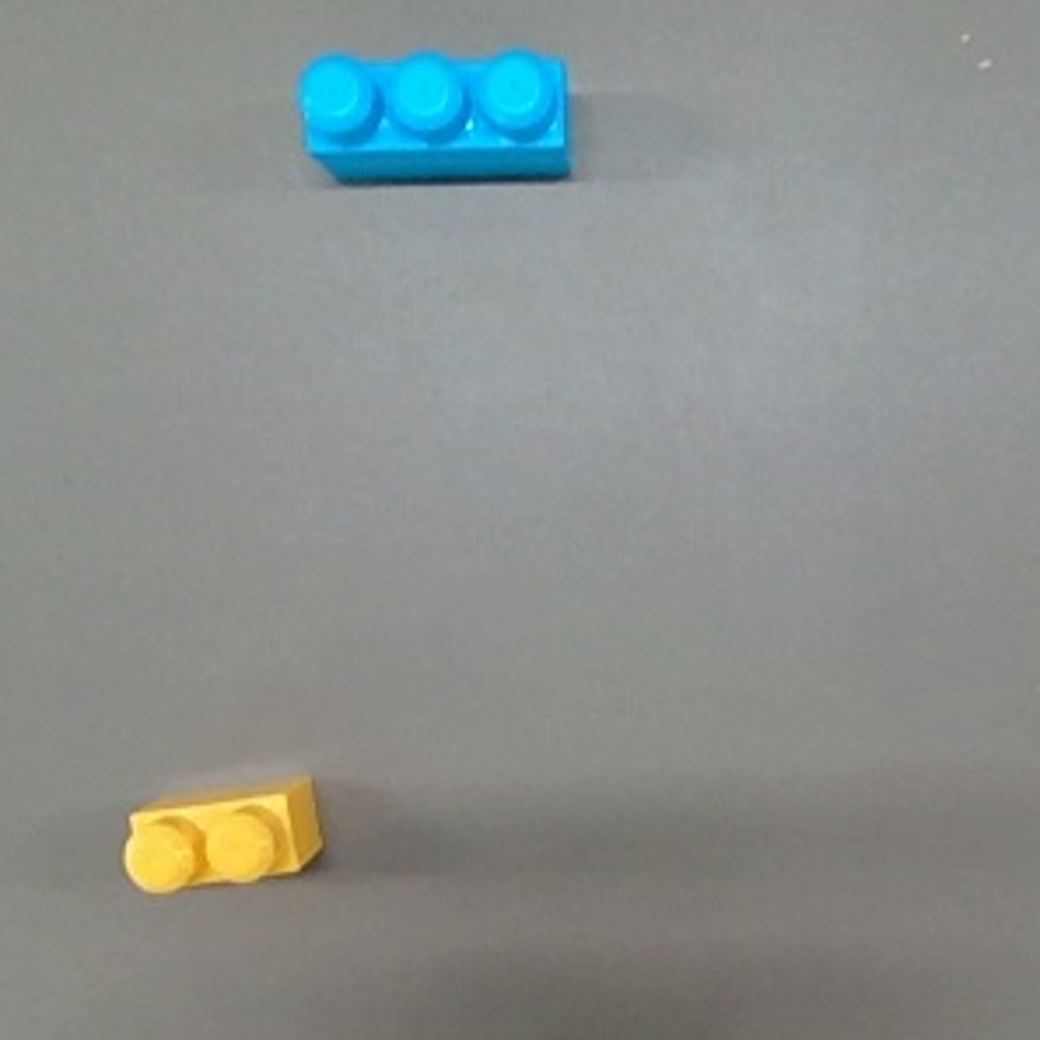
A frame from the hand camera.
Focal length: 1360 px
(1) Going by the picture, should the yellow block at (239,835) be shifted right or left to make it less off-centre?
A: right B: left
Solution: A
(2) Exchanging the yellow block at (239,835) with the blue brick at (425,117), does the yellow block at (239,835) travel toward the image's left or right side?
A: right B: left
Solution: A
